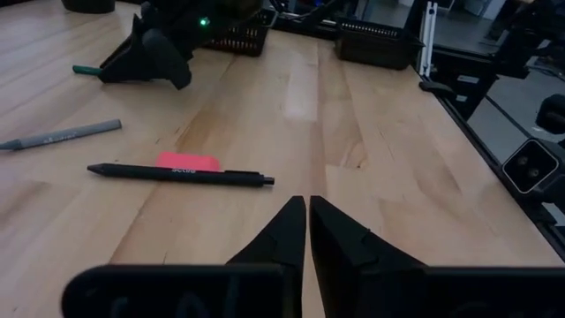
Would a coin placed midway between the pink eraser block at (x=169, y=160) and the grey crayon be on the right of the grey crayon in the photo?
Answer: yes
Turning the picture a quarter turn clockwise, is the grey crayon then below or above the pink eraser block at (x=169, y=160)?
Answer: above
